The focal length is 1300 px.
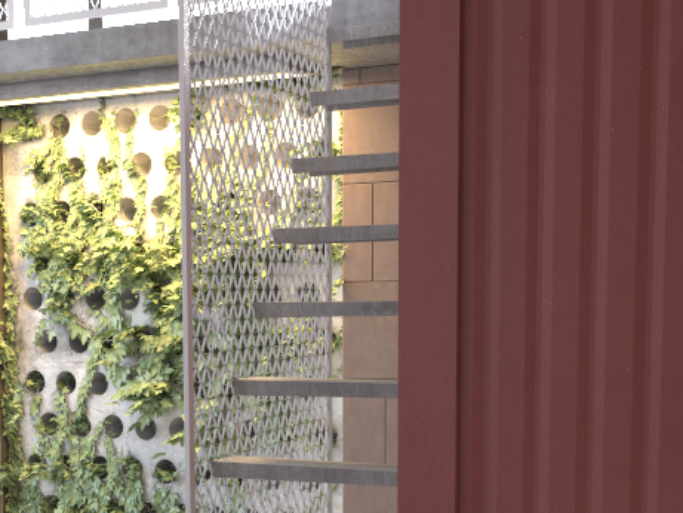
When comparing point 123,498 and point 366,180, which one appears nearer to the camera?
point 366,180

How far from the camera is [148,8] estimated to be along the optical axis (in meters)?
6.40

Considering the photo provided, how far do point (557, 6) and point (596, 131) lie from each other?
0.32 meters

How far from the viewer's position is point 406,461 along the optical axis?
3.49m

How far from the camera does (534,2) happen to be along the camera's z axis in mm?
3429

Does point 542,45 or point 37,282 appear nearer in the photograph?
point 542,45

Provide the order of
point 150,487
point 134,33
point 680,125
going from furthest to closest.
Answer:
point 150,487, point 134,33, point 680,125

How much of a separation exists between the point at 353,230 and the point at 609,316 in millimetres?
1974

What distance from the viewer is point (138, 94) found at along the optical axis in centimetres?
753

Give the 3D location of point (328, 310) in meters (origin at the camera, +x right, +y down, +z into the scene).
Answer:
(-0.05, 0.21, 5.01)

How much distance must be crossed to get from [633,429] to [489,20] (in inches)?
43.2

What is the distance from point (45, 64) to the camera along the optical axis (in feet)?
21.8

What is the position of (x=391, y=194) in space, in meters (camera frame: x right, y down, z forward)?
(0.25, -0.30, 6.79)

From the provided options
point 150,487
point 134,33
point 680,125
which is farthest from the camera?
point 150,487

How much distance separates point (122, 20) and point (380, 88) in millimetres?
2617

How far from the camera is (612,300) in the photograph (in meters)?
3.33

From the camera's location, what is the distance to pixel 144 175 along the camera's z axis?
303 inches

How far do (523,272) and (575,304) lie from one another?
16 cm

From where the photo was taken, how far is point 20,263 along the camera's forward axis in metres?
7.87

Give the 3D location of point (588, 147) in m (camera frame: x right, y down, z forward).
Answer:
(0.61, -0.26, 3.37)

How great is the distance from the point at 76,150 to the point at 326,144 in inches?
94.3

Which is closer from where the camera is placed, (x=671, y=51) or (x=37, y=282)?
(x=671, y=51)

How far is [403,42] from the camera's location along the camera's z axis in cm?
353
